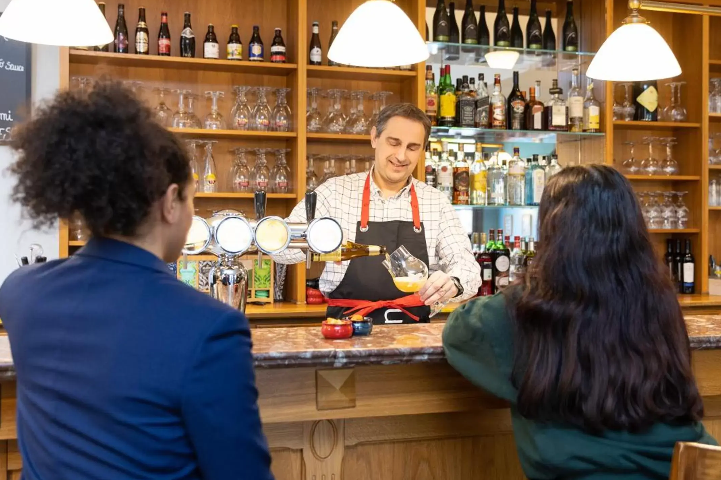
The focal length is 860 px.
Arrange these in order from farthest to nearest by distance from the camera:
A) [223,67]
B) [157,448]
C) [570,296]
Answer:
[223,67] → [570,296] → [157,448]

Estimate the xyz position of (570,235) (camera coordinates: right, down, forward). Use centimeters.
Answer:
(38, -1, 157)

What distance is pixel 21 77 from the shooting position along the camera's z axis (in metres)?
4.23

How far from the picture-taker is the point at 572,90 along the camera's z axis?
474 centimetres

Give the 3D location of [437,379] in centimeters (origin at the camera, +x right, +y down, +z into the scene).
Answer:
(18, 33, 200)

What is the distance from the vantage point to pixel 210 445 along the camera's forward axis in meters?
1.14

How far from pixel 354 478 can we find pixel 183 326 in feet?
3.29

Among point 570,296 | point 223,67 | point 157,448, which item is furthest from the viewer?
point 223,67

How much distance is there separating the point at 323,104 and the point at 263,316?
4.16ft

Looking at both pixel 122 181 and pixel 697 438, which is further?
pixel 697 438

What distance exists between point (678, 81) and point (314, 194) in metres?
3.34

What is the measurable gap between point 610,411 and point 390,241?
6.65 ft

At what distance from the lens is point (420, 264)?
7.67ft

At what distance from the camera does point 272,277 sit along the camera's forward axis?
4.13 metres

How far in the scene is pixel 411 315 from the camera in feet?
9.54

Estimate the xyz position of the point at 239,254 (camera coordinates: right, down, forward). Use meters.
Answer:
(-0.30, 0.04, 2.16)

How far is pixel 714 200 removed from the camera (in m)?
5.05

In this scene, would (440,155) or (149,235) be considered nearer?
(149,235)

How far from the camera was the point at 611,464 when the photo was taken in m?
1.52

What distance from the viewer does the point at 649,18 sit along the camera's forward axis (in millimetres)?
5176

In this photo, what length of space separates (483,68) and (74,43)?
2739mm

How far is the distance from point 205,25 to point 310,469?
9.93ft

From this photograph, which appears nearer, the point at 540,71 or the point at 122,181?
the point at 122,181
